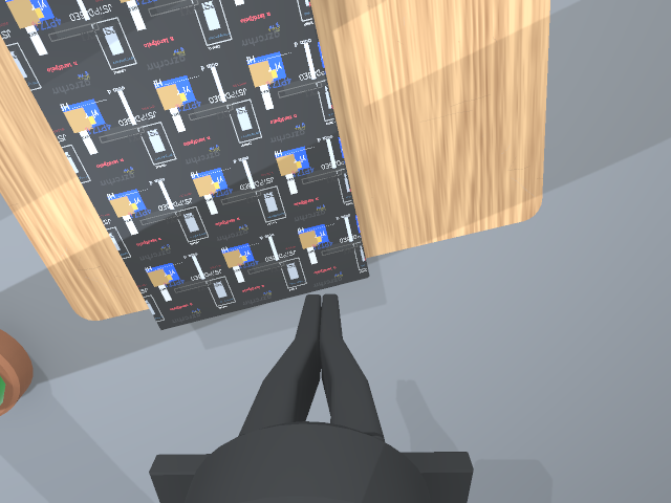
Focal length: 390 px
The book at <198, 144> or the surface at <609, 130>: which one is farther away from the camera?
the surface at <609, 130>
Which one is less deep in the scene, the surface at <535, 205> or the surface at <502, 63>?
the surface at <502, 63>
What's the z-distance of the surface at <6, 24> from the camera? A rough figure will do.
0.19 m
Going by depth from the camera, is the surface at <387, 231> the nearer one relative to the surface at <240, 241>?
no
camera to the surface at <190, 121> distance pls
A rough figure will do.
0.21 m
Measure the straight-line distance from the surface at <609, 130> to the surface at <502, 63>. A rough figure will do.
0.10 m
